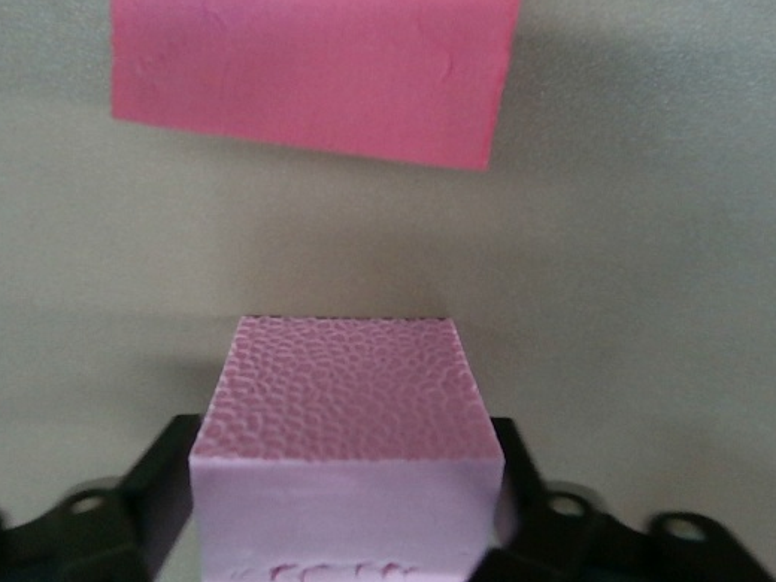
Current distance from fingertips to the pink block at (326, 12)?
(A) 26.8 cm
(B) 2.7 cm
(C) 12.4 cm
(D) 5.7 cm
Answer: C
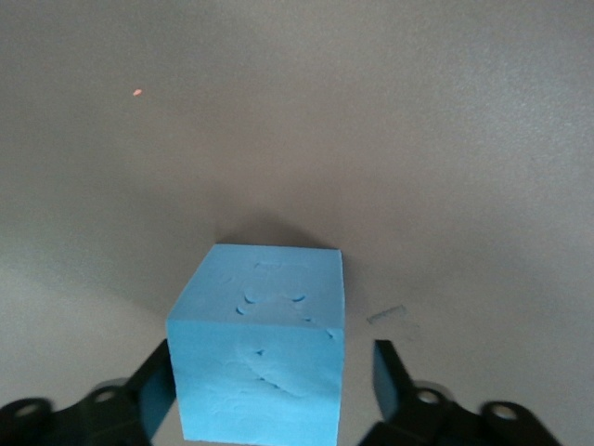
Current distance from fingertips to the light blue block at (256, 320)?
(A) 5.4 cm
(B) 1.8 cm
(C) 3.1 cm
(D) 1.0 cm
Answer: A
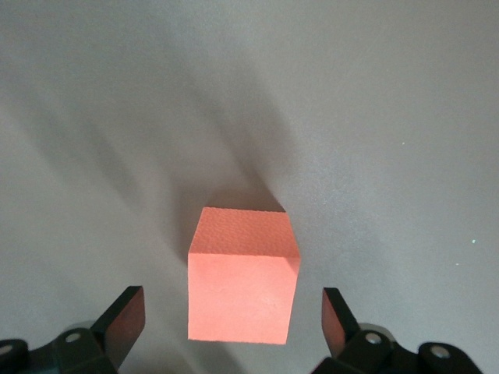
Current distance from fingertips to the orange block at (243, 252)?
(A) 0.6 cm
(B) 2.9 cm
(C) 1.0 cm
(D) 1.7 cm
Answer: B
